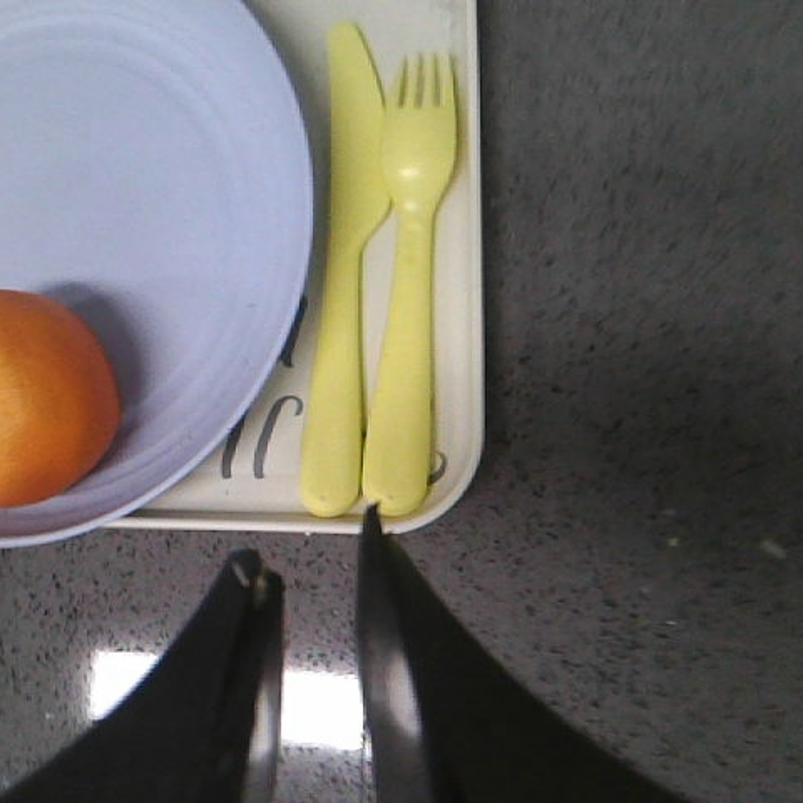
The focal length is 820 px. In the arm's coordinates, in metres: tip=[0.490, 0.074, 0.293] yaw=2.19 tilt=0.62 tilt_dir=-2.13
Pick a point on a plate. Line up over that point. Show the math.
Plate: pixel (97, 154)
Spot straight below the gripper: (451, 576)
Offset right in the image ≈ -0.126 m
Offset up in the image ≈ 0.162 m
Image right, in the arm's axes = (cos(yaw), sin(yaw)) = (cos(2.19), sin(2.19)) = (-0.580, 0.814)
Image up, in the arm's axes = (-sin(yaw), cos(yaw)) = (-0.814, -0.580)
Move = offset right × image right + offset up × image up = -0.126 × (-0.580, 0.814) + 0.162 × (-0.814, -0.580) = (-0.059, -0.197) m
New position = tip + move = (0.490, 0.074) + (-0.059, -0.197) = (0.431, -0.123) m
Distance to move = √((-0.059)² + (-0.197)²) = 0.206 m
Lined up to begin with (within 0.02 m)? 0.206 ≥ 0.02, so no
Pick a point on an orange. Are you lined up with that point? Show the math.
Orange: pixel (0, 402)
Spot straight below the gripper: (451, 576)
Offset right in the image ≈ -0.125 m
Offset up in the image ≈ 0.054 m
Image right, in the arm's axes = (cos(yaw), sin(yaw)) = (cos(2.19), sin(2.19)) = (-0.580, 0.814)
Image up, in the arm's axes = (-sin(yaw), cos(yaw)) = (-0.814, -0.580)
Move = offset right × image right + offset up × image up = -0.125 × (-0.580, 0.814) + 0.054 × (-0.814, -0.580) = (0.029, -0.133) m
New position = tip + move = (0.490, 0.074) + (0.029, -0.133) = (0.519, -0.059) m
Distance to move = √(0.029² + (-0.133)²) = 0.136 m
Lined up (within 0.02 m)? 0.136 ≥ 0.02, so no
